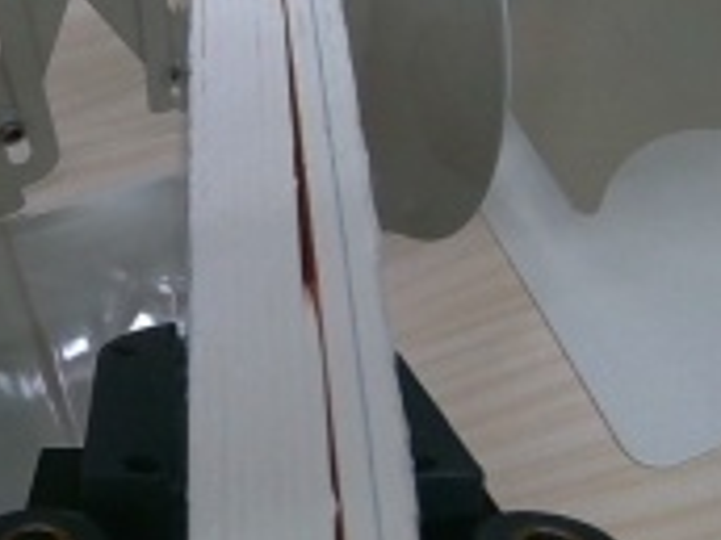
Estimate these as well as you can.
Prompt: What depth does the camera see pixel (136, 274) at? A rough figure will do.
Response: Approximately 259 mm.

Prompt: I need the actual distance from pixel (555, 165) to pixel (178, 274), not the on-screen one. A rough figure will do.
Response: The distance is about 109 mm.

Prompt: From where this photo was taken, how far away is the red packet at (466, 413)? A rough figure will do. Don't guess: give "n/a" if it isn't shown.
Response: n/a

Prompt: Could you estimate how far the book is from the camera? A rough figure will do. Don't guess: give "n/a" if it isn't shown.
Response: Roughly 84 mm from the viewpoint.

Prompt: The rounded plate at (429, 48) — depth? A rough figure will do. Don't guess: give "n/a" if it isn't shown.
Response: Around 147 mm.

